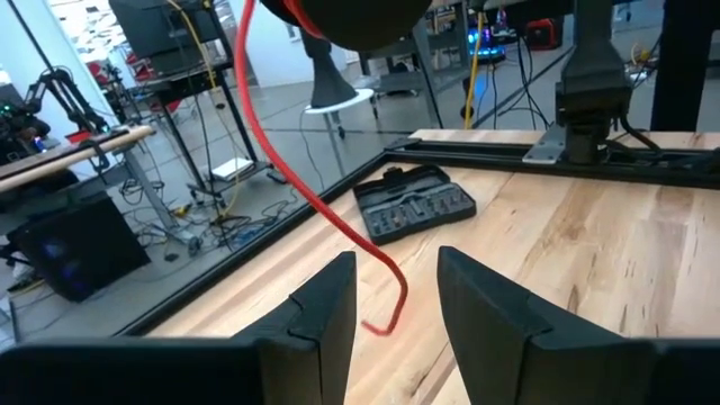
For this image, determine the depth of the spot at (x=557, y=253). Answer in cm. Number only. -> 42.6
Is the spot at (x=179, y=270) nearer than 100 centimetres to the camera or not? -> No.
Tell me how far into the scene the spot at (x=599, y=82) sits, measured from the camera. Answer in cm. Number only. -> 47.4
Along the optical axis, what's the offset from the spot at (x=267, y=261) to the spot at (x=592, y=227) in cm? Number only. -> -11.6
